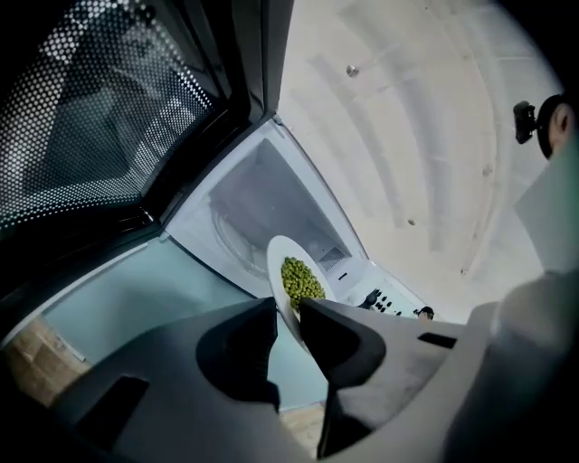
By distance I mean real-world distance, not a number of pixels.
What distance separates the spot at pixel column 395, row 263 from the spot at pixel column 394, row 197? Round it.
That's roughly 220 centimeters.

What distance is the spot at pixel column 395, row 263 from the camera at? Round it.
Around 385 centimeters.

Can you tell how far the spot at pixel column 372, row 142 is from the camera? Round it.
About 265 centimeters.

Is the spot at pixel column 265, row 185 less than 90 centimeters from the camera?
yes

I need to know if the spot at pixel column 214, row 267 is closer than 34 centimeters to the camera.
yes

